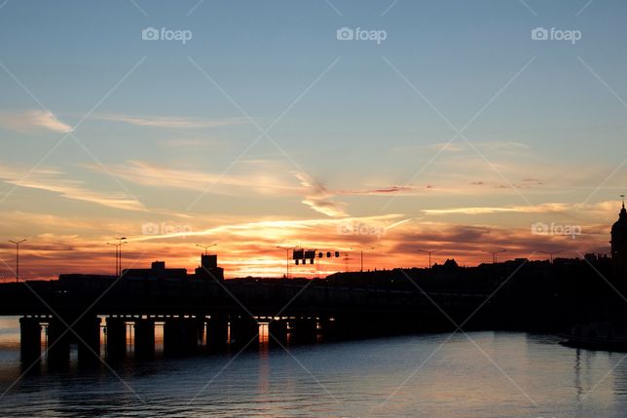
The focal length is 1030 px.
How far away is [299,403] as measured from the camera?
249 ft

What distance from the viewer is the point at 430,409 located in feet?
229

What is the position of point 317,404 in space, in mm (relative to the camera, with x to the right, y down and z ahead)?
(320, 14422, 75381)

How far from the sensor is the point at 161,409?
7407cm

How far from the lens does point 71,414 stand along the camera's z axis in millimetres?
72556

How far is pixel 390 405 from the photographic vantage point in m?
73.1

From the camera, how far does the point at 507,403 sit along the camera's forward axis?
73.6m

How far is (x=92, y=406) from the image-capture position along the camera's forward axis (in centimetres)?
7878

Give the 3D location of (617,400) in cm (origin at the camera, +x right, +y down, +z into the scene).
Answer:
(2211, 1394, 7378)

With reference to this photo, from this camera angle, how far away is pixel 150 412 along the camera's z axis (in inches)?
2843

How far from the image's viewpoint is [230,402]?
78558 millimetres
